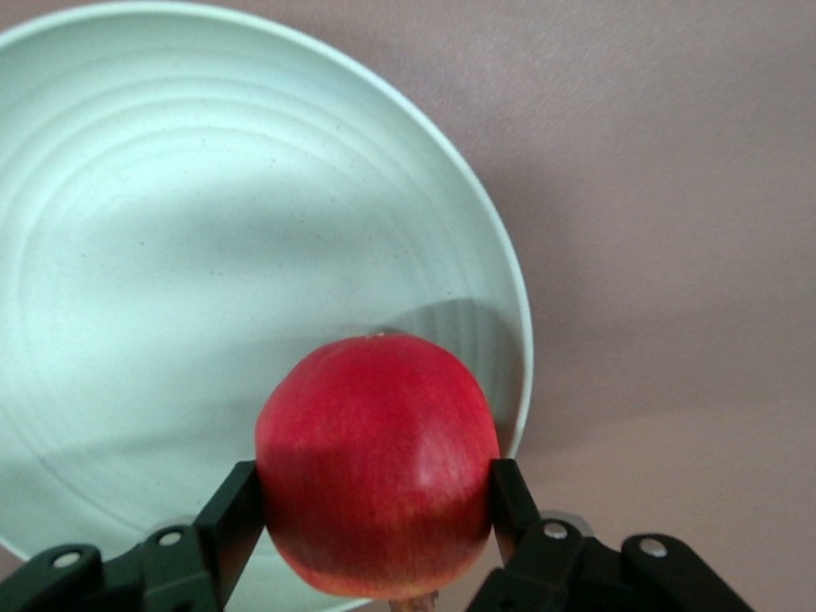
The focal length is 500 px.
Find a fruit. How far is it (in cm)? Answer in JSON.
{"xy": [375, 434], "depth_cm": 12.4}
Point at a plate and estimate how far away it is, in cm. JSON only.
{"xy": [227, 203], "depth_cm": 16.8}
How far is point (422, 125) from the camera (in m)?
0.146
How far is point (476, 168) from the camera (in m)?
0.167
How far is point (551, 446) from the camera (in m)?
0.196
